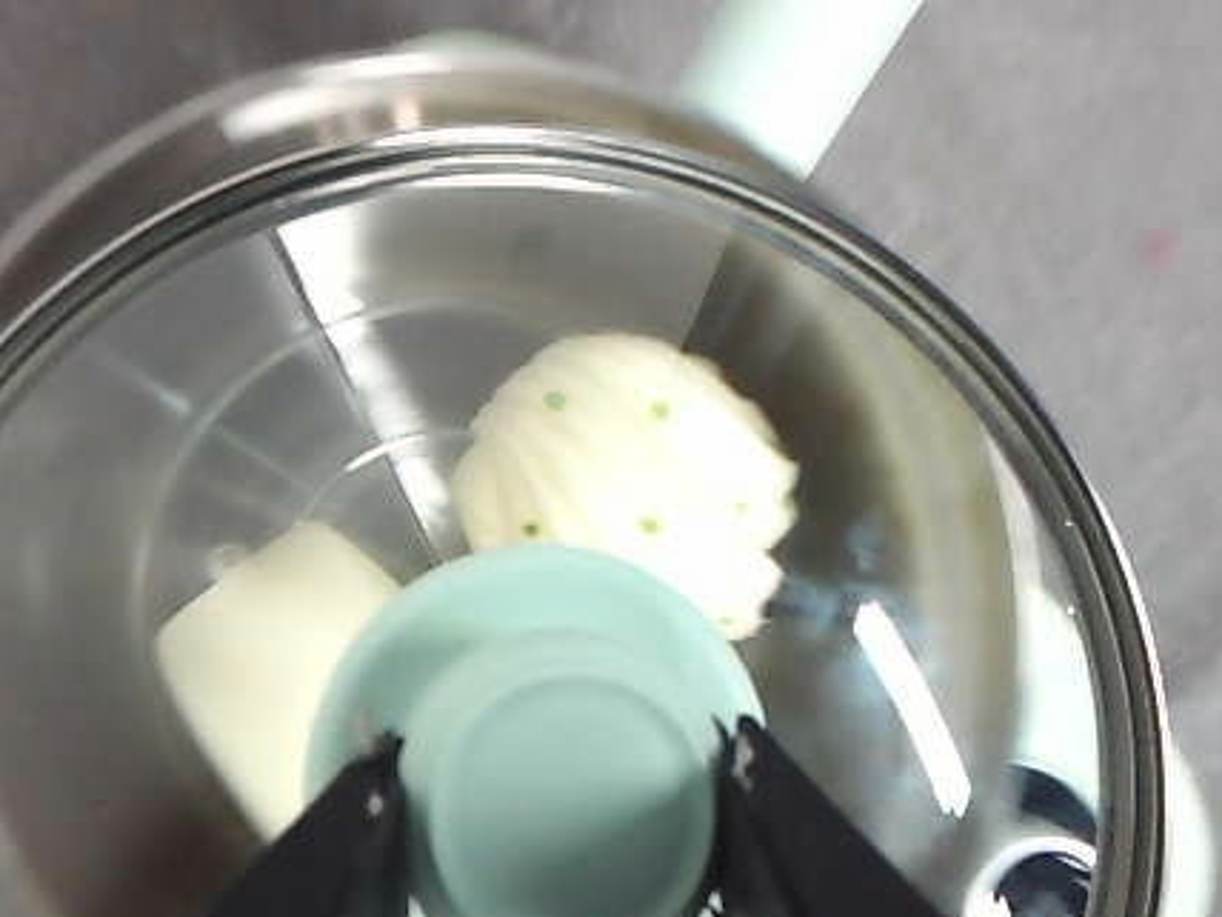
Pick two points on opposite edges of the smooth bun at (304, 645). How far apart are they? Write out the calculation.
Actual span ≈ 3.7 cm
Edge pixels: (199, 751), (381, 569)
Span in the image = √((381 - 199)² + (751 - 569)²) = 257 px
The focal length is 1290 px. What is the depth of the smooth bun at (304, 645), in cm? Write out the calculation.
Distance from the camera = focal length × actual span / span in the image = 1290 × 3.7 / 257 = 18.6 cm
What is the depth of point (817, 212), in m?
0.17
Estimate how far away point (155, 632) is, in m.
0.18
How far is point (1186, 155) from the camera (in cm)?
34.5
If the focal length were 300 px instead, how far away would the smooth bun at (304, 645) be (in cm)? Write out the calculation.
Distance from the camera = focal length × actual span / span in the image = 300 × 3.7 / 257 = 4.3 cm
